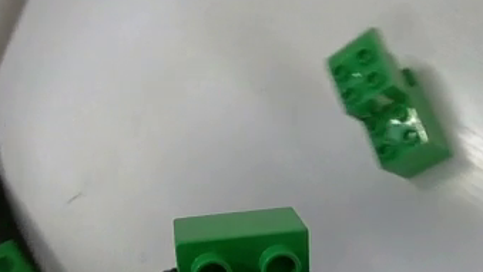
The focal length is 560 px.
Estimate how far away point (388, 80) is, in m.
0.30
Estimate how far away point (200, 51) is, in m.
0.48
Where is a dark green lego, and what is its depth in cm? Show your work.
Location: (383, 96)
Edges: (349, 44), (427, 166)
Span in the image = sqrt((427 - 349)^2 + (166 - 44)^2) = 145 px
Real span ≈ 8.4 cm
Distance = focal length * real span / span in the image = 560 * 8.4 / 145 = 32.4 cm
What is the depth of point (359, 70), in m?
0.31
